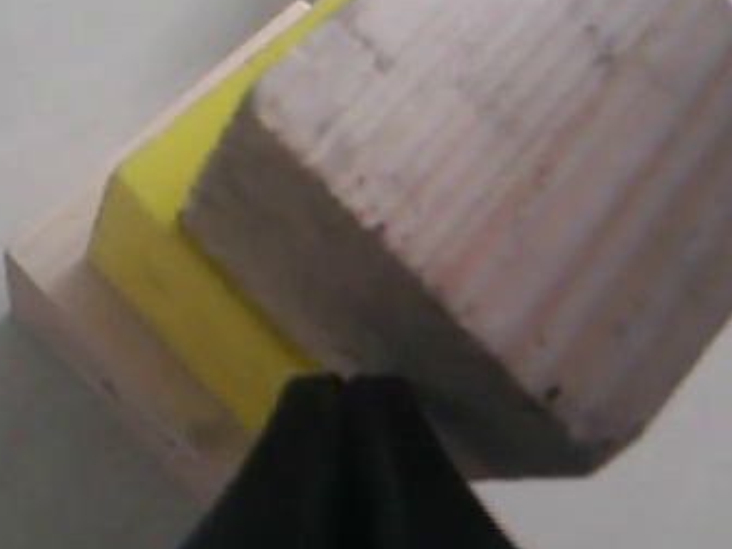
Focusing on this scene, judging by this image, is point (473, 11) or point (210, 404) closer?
point (473, 11)

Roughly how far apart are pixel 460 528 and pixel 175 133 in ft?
0.258

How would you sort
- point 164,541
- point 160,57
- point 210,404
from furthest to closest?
point 160,57, point 164,541, point 210,404

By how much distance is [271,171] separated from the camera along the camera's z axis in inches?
4.12

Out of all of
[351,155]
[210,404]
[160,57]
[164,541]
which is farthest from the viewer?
[160,57]

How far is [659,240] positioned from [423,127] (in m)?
0.026

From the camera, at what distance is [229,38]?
299 mm

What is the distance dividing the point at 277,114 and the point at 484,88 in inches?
0.84

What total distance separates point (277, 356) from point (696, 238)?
61 millimetres

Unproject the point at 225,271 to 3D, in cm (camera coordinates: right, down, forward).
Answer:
(-1.9, 0.0, 14.1)

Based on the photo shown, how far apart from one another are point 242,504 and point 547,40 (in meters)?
0.054

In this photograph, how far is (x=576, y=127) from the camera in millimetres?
107

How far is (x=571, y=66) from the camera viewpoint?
10.8 cm

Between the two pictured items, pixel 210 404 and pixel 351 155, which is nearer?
pixel 351 155

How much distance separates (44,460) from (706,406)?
186mm

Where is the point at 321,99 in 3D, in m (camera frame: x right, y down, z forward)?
(-0.004, -0.016, 0.099)

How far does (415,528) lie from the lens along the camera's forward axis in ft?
0.286

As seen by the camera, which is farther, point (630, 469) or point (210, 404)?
point (630, 469)

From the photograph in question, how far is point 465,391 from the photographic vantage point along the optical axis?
0.111 m

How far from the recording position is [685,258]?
0.108 m

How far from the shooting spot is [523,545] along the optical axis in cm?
29.9

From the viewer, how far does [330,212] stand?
0.102 m

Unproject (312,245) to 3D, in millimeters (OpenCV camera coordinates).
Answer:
(-6, -3, 112)
